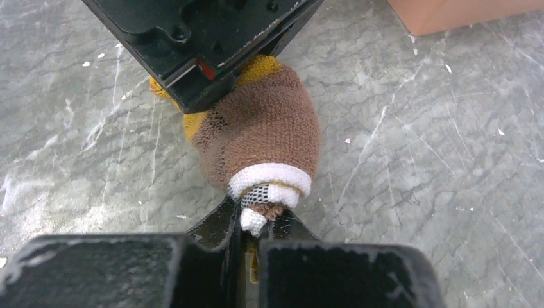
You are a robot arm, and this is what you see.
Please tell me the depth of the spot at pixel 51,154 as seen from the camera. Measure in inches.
~6.0 in
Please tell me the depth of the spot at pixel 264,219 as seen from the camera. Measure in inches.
~3.7 in
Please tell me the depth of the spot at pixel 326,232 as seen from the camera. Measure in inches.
~6.4 in
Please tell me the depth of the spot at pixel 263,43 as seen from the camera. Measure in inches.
~3.5 in
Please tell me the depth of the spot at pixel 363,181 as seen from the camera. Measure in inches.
~7.1 in
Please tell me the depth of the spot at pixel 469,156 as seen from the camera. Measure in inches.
~8.0 in
